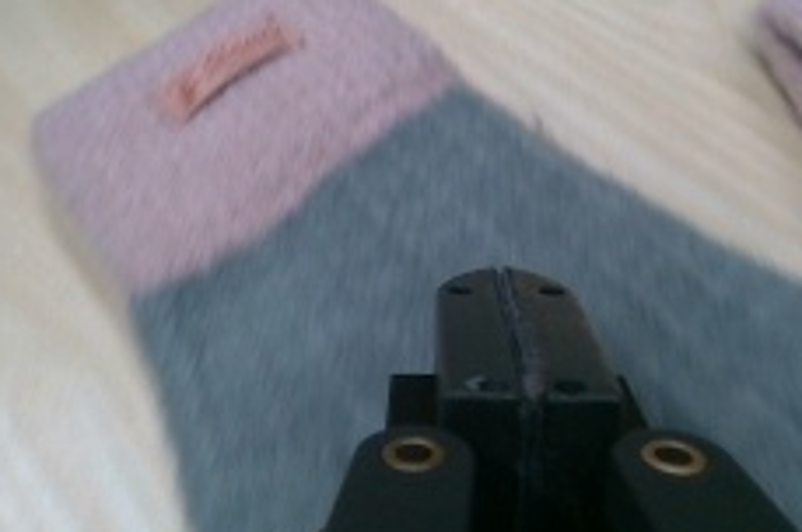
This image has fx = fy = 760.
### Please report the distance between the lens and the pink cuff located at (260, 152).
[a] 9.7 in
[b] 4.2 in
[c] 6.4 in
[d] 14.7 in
c

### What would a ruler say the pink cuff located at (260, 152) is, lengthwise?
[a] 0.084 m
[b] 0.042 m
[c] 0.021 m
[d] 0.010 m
a

